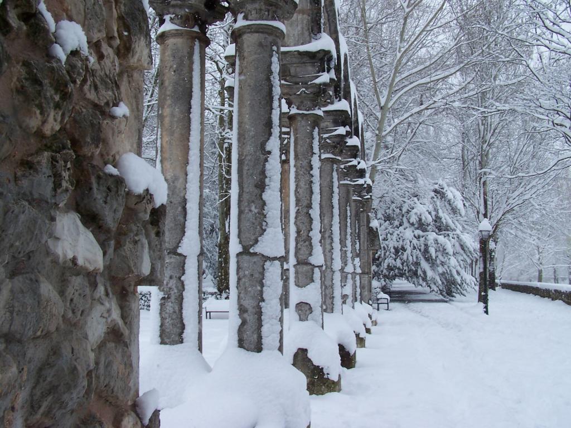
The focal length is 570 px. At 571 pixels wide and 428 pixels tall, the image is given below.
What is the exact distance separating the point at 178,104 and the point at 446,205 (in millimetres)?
22474

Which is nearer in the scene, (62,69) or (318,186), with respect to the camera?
(62,69)

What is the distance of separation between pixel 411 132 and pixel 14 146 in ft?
75.8

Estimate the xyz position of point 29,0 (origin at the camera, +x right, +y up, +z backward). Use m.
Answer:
(-0.61, 0.51, -1.35)

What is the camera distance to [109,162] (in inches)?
72.4

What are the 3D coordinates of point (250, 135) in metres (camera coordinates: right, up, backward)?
(-0.30, 0.68, -4.87)

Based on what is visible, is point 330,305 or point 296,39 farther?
point 330,305

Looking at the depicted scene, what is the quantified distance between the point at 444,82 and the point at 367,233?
6.62 metres

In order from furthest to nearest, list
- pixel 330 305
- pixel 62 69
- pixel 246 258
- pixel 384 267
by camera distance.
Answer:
1. pixel 384 267
2. pixel 330 305
3. pixel 246 258
4. pixel 62 69

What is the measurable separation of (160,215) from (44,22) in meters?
0.85

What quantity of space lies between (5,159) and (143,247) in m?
0.73

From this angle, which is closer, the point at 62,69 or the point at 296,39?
the point at 62,69

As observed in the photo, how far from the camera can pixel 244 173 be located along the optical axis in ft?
15.9

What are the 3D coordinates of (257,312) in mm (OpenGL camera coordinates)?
(-238, -836, -4793)

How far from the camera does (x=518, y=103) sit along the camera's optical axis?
16016 millimetres

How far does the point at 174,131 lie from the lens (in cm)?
506

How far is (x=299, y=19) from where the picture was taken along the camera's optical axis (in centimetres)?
724

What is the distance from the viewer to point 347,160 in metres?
12.2

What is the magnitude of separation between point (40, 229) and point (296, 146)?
6642 mm

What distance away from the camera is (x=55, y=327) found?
57.1 inches

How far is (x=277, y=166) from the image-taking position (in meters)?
4.90

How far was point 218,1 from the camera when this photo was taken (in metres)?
5.34

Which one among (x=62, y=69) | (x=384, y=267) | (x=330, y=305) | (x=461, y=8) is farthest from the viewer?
(x=384, y=267)
